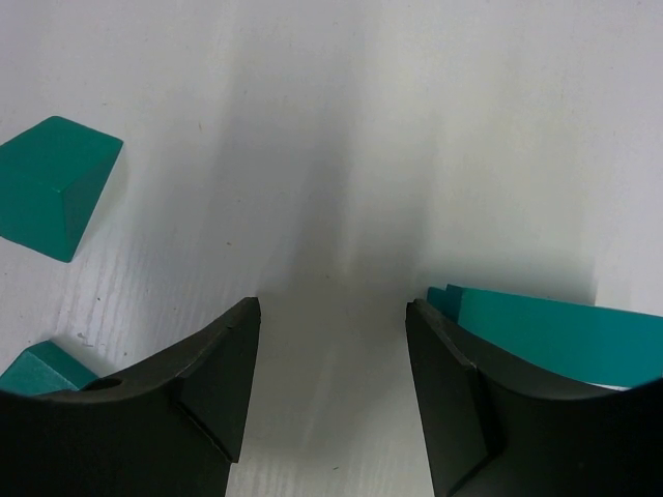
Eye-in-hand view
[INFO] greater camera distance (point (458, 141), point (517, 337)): Point (458, 141)
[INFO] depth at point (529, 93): 6.6 inches
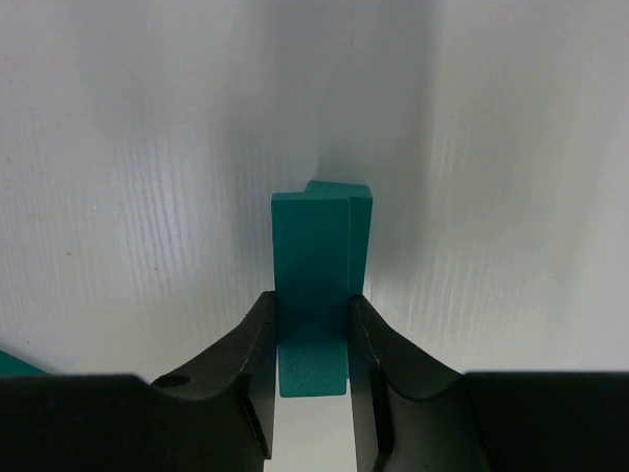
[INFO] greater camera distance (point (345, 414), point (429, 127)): Point (345, 414)
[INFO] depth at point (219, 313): 7.4 inches
